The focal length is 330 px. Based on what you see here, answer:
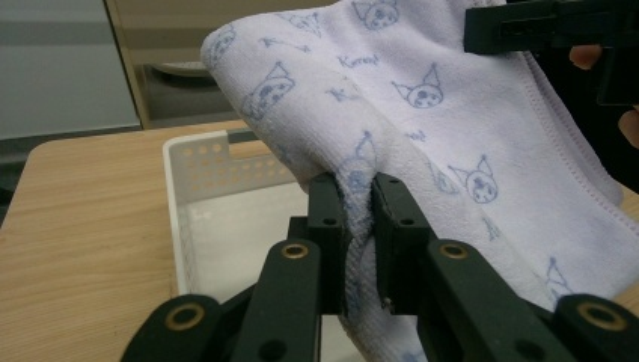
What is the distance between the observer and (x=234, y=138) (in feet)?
1.166

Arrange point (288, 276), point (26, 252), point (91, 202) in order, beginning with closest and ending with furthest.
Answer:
point (288, 276) → point (26, 252) → point (91, 202)

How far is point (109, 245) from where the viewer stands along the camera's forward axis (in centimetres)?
32.3

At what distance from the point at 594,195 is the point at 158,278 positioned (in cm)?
33.5

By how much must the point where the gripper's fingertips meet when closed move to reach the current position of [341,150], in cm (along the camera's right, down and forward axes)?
(-0.3, -1.7, -1.4)

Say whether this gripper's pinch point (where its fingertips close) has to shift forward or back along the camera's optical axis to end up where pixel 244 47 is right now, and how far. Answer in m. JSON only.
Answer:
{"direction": "forward", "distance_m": 0.040}

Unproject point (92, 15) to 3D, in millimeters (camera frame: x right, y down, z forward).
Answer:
(-748, -544, 1067)

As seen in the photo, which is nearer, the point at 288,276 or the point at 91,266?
the point at 288,276

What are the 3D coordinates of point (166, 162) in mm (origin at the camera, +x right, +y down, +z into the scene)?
(-143, -18, 305)

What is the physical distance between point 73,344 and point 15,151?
1.281 metres

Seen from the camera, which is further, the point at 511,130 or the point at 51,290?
the point at 51,290

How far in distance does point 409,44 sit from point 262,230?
0.798 ft

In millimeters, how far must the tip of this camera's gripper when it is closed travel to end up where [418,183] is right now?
25

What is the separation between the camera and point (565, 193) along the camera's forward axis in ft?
0.574

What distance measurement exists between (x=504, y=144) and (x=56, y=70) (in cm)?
140.9

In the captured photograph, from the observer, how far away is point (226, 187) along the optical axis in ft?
1.263

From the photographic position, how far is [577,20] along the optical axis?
14.6 cm

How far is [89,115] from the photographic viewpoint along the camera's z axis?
124.0cm

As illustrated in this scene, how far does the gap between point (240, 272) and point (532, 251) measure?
246 millimetres

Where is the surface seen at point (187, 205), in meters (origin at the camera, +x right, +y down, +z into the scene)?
(-0.151, 0.028, 0.371)

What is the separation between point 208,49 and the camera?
0.546 feet

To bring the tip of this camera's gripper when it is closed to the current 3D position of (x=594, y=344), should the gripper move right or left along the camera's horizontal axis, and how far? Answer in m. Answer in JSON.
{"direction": "right", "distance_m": 0.031}

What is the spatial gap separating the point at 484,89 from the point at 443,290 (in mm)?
157

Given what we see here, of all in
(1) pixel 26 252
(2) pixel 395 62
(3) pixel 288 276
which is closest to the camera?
(3) pixel 288 276

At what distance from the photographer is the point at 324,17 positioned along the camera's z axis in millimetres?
195

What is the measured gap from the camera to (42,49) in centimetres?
105.4

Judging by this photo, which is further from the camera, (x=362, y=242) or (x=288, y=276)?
(x=362, y=242)
